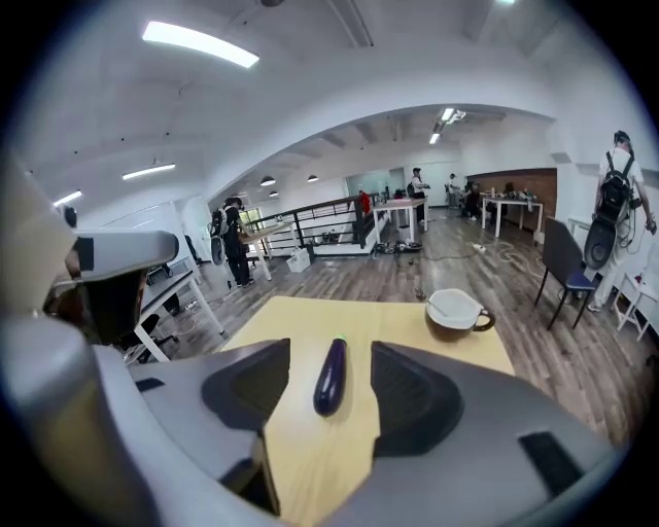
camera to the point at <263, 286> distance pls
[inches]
About 97.1 inches.
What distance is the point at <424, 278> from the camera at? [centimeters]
About 170.9 centimeters.
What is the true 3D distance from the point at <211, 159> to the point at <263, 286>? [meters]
About 4.208 meters.
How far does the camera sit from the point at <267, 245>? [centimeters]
About 374.8 centimeters.
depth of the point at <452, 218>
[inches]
About 163.5 inches.
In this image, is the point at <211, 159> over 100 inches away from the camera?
Yes.
